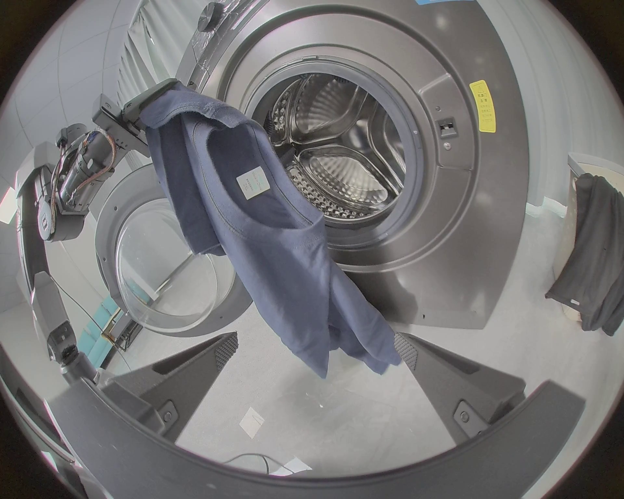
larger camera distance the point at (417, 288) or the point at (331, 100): The point at (331, 100).
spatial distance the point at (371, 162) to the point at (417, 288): 36.9 centimetres.
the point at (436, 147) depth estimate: 14.8 centimetres.
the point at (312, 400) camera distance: 36.9 centimetres.
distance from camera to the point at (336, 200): 58.9 centimetres.
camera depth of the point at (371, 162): 45.3 centimetres.
